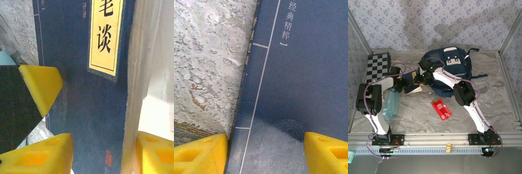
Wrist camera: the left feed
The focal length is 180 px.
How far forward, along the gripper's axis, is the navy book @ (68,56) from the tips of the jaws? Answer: Around 5.8 centimeters forward.
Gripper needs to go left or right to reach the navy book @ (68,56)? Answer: Confirmed: left.
